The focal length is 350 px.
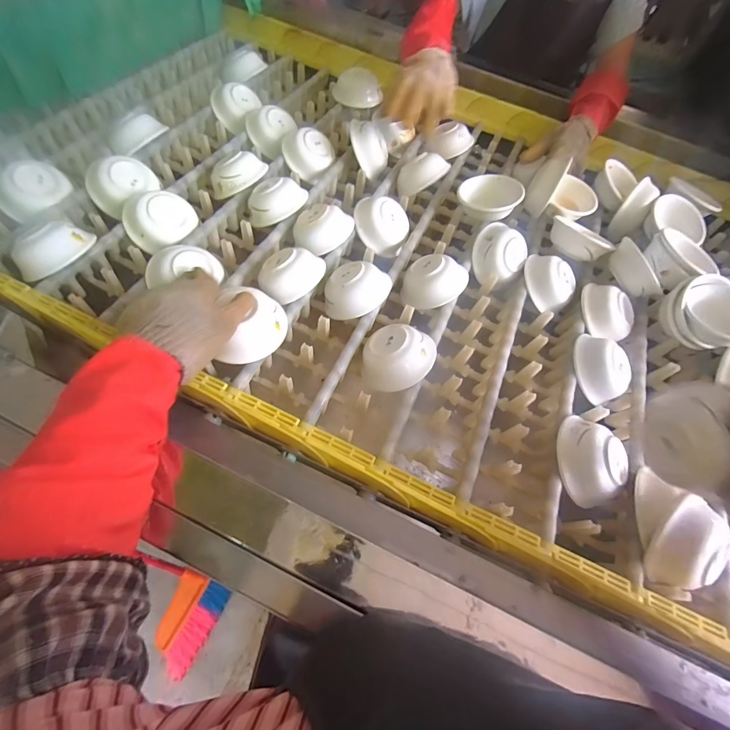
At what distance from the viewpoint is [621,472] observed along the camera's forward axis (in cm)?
43.4

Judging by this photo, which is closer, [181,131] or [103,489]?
[103,489]

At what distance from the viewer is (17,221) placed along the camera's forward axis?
0.558 metres

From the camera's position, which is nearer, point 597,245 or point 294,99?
point 597,245

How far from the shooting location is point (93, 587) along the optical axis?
0.734 feet

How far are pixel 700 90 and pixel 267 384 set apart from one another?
5.040ft

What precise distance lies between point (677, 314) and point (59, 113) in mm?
1192

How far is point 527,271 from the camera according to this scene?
583mm

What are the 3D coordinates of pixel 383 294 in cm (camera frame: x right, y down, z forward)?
(2.9, -10.9, 54.0)

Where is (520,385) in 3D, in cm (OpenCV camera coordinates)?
(24.9, 3.4, 56.2)

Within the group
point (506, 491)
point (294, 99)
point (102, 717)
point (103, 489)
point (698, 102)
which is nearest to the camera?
point (102, 717)

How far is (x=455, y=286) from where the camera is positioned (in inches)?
21.78

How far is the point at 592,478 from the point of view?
422 mm

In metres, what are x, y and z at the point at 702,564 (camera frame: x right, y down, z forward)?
(0.361, 0.213, 0.374)

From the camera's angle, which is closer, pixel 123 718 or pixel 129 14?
pixel 123 718

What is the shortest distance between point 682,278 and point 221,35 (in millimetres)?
1166

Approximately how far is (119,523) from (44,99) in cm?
85.4

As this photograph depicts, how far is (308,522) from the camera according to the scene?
335 mm

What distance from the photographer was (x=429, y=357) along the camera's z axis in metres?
0.483

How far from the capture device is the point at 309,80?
33.14 inches

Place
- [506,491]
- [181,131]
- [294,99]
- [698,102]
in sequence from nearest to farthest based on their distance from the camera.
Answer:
[506,491], [181,131], [294,99], [698,102]

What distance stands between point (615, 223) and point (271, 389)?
72.8 cm

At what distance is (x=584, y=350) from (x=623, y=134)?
0.878 m
